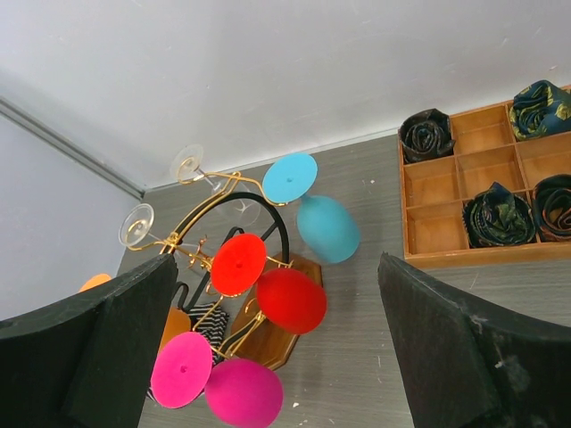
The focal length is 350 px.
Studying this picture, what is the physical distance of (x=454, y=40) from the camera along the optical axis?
0.55 metres

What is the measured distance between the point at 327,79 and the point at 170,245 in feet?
1.40

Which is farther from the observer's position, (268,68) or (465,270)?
(268,68)

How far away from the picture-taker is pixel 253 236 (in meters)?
0.40

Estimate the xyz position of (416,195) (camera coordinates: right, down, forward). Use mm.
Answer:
(240, -40, 620)

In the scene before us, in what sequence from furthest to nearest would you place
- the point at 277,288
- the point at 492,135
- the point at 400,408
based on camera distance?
the point at 492,135 > the point at 400,408 > the point at 277,288

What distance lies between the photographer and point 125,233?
1.706 ft

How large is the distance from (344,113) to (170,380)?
57.8cm

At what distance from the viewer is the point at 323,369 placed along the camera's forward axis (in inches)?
22.18

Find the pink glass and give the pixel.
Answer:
(241, 392)

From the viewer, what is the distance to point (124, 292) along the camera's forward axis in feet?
0.34

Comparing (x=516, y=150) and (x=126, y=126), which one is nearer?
(x=516, y=150)

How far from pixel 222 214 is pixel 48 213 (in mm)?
448

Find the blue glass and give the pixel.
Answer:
[327,228]

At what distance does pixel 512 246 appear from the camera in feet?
1.52

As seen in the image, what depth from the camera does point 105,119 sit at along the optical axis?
32.53 inches

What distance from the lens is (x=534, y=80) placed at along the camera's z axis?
59.4cm

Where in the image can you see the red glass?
(290, 299)

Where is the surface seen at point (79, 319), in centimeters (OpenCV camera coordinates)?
(-4.6, 2.4, 8.0)

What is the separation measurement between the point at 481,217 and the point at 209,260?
1.235 ft
